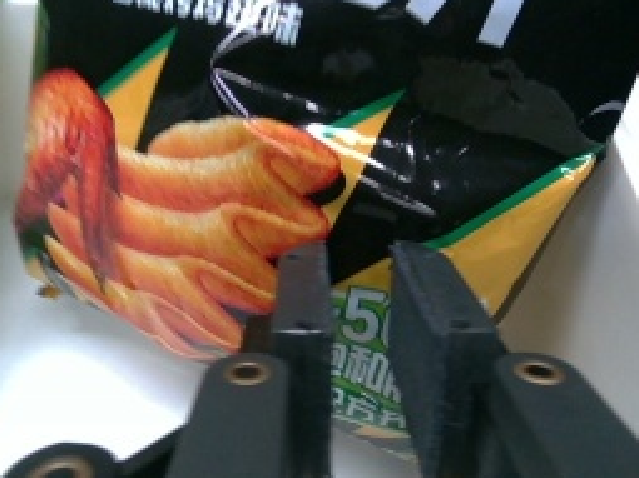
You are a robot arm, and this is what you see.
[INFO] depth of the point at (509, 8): 105 mm
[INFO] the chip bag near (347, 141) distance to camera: 112 mm
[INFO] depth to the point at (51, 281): 157 mm
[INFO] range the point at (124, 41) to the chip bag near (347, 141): 57 mm
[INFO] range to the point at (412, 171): 109 mm
